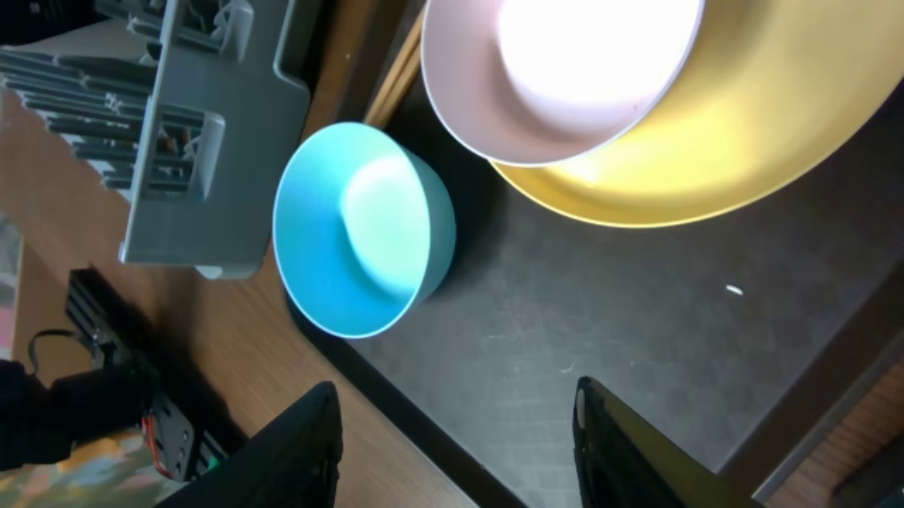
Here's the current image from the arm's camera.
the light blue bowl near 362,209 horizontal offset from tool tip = 2.3 inches to the left.
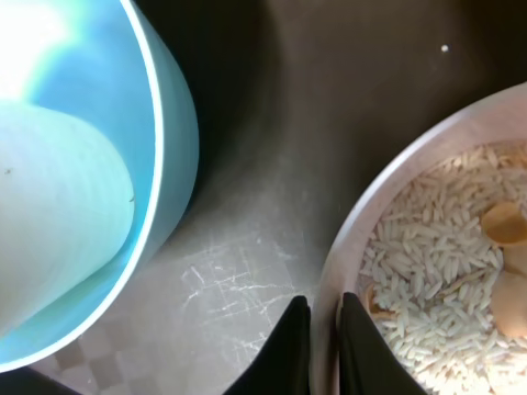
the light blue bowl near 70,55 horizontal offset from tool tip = 3.5 inches to the left.
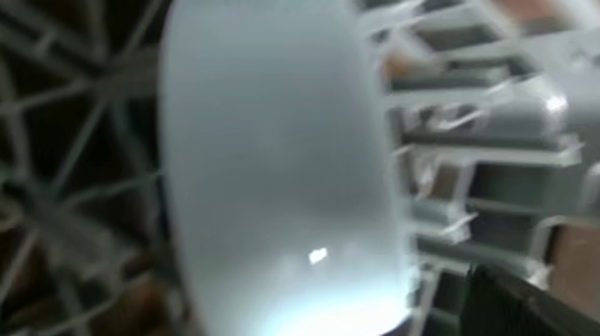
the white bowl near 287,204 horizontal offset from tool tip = 0.6 inches to the right.
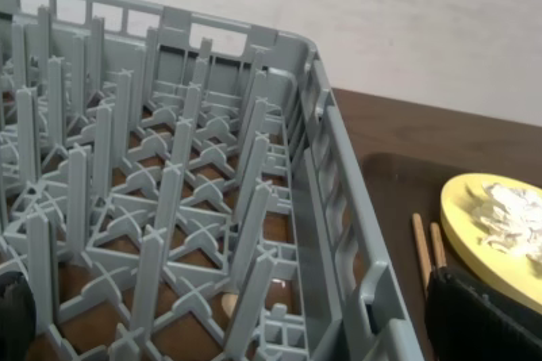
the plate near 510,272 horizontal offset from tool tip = 9.1 inches to the right.
